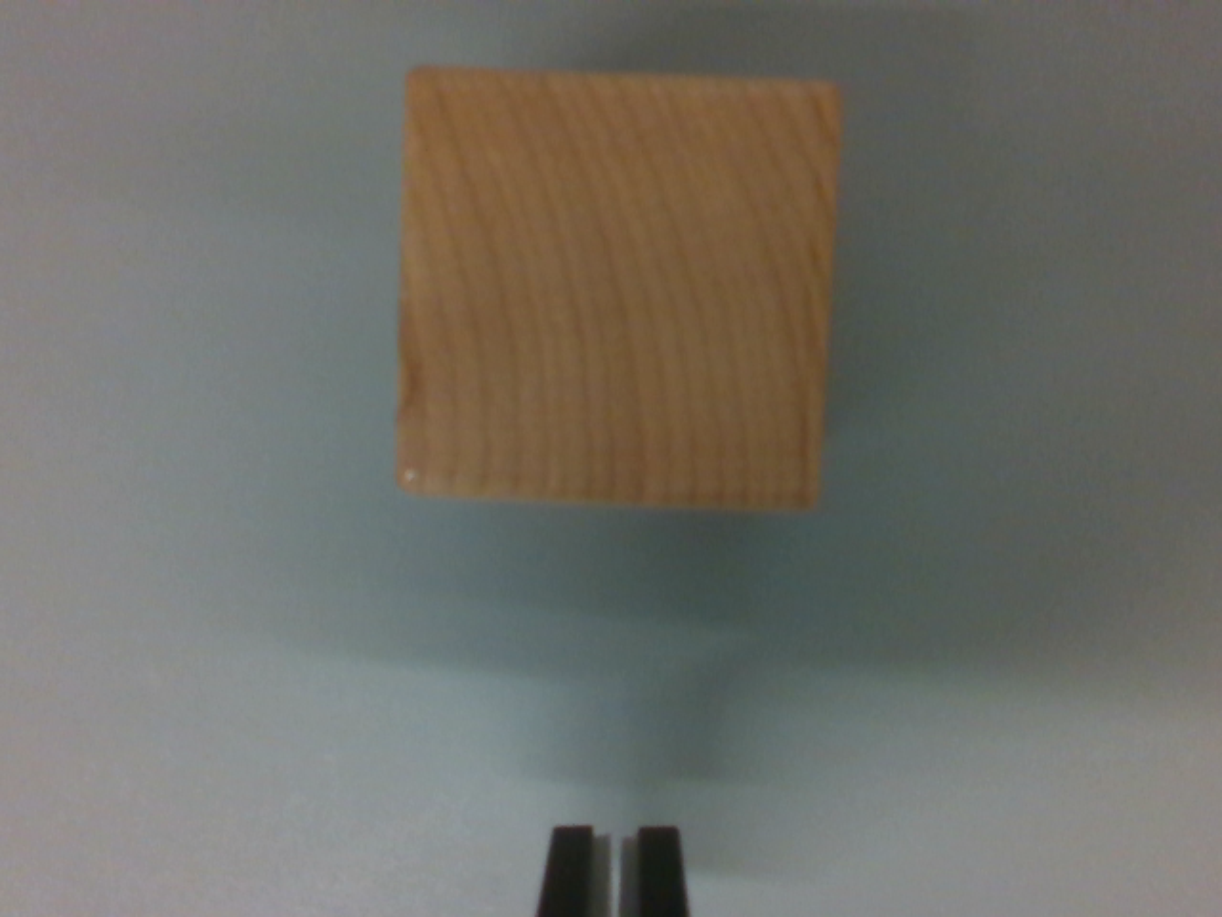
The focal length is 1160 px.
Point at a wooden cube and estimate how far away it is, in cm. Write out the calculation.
Pixel: (617, 291)
Opposite edges: (402, 281), (827, 296)
Apparent span = sqrt((827 - 402)**2 + (296 - 281)**2) = 425 px
Physical span ~ 4.4 cm
Depth = focal length * physical span / apparent span = 1160 * 4.4 / 425 = 12.0 cm
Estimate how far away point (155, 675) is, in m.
0.166
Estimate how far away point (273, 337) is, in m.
0.162
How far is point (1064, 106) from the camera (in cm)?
15.9
